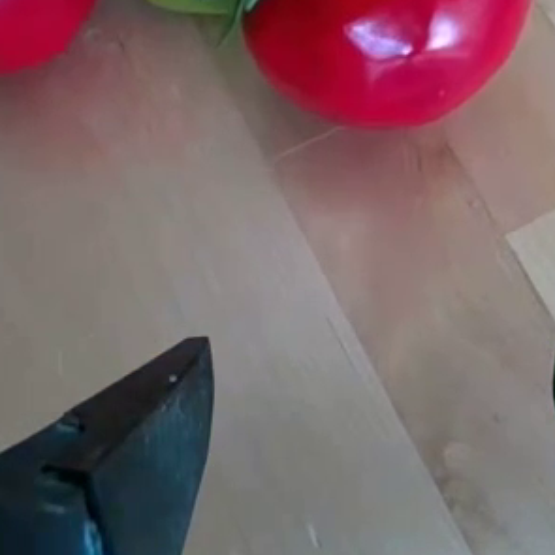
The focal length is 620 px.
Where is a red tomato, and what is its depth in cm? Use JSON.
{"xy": [382, 25], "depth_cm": 12.9}
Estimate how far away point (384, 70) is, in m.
0.134
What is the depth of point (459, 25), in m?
0.131
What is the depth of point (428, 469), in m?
0.150
